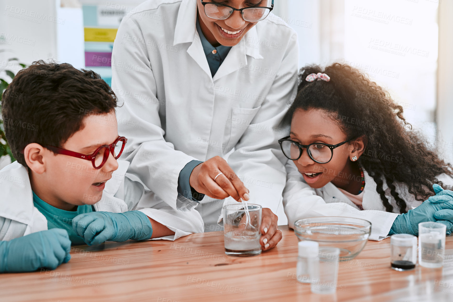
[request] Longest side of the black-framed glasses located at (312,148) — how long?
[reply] about 6.2 inches
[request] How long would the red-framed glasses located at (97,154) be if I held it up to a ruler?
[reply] about 5.8 inches
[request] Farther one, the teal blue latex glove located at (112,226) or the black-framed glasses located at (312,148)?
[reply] the black-framed glasses
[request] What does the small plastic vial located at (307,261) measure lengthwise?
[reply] about 2.5 inches
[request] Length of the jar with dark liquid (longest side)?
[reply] about 2.3 inches
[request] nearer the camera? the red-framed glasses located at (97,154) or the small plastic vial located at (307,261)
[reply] the small plastic vial
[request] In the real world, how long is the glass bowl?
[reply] about 5.0 inches
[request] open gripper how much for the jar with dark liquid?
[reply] about 1.6 inches
